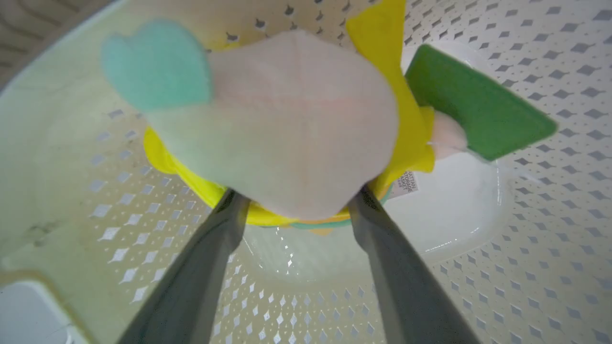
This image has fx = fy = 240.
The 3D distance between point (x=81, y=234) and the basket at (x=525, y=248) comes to 28.8 cm.
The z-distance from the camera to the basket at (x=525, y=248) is 17.1 cm.
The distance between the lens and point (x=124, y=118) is 11.8 cm.
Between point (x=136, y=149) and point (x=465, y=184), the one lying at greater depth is point (x=465, y=184).
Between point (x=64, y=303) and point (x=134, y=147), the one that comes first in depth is point (x=64, y=303).
